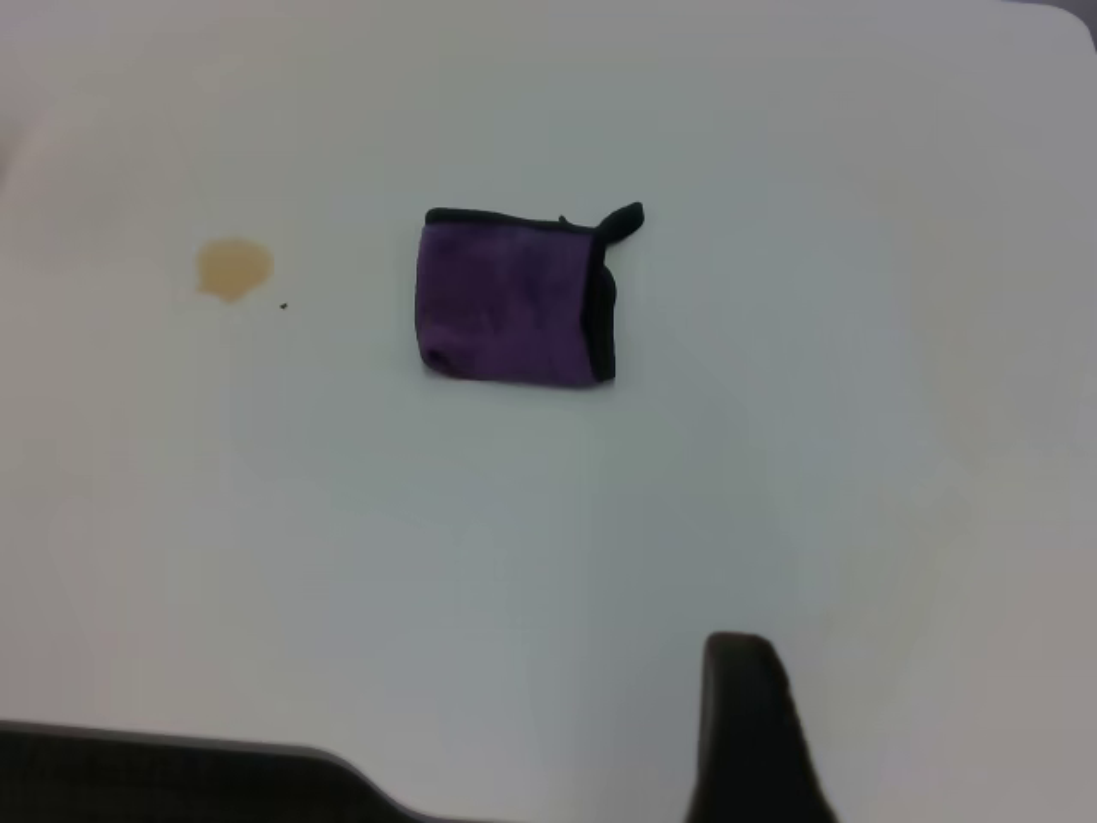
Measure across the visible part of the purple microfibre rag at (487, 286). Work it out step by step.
Physical span ≈ 10.9 cm
Endpoints: (417, 282), (613, 295)
Span in the image = √((613 - 417)² + (295 - 282)²) = 196 px
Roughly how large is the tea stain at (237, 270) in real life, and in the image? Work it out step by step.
Physical span ≈ 4.0 cm
Endpoints: (199, 270), (269, 270)
Span in the image = 269 - 199 = 70 px
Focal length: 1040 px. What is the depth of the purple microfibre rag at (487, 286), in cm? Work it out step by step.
Depth = focal length × physical span / span in the image = 1040 × 10.9 / 196 = 57.8 cm
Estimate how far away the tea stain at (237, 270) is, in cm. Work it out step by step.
Depth = focal length × physical span / span in the image = 1040 × 4.0 / 70 = 59.4 cm
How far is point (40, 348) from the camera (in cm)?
57.2
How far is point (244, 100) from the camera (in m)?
0.673
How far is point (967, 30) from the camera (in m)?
0.726
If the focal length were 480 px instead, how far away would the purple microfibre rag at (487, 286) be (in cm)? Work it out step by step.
Depth = focal length × physical span / span in the image = 480 × 10.9 / 196 = 26.7 cm
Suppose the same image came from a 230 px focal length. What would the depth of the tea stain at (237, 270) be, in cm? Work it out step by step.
Depth = focal length × physical span / span in the image = 230 × 4.0 / 70 = 13.1 cm
